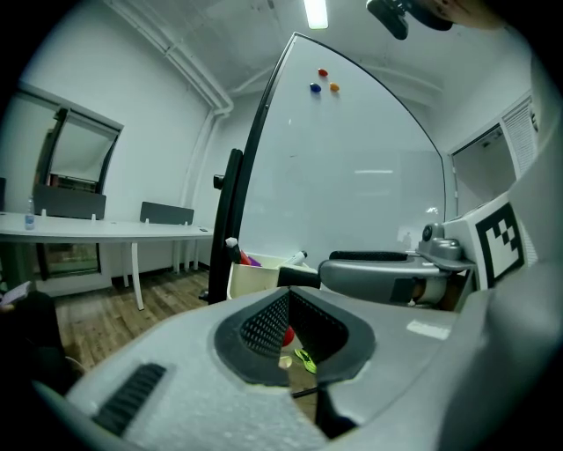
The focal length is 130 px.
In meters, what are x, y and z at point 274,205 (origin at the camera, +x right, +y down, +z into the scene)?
(-0.017, -0.031, 0.228)

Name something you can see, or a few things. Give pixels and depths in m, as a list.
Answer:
- box [251, 276]: 0.170 m

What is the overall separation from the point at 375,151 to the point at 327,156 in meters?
0.171

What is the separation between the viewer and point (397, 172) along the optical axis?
325mm

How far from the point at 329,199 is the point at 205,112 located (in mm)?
2609

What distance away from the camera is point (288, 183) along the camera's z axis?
0.763ft

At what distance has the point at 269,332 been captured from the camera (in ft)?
0.234

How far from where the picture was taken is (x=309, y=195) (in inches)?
9.56

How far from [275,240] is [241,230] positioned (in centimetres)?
6.2

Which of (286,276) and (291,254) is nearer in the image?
(286,276)

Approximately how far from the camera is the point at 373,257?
0.140 metres

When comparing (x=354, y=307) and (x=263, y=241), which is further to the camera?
(x=263, y=241)

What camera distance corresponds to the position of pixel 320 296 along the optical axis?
0.086m

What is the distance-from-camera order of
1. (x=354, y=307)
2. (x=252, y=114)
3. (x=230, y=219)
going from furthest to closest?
(x=252, y=114)
(x=230, y=219)
(x=354, y=307)

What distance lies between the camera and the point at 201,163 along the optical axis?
1.880 metres

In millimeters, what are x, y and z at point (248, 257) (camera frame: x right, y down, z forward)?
(-54, 52, 193)

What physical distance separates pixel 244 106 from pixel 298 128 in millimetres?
2627

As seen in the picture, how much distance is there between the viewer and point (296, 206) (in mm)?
237
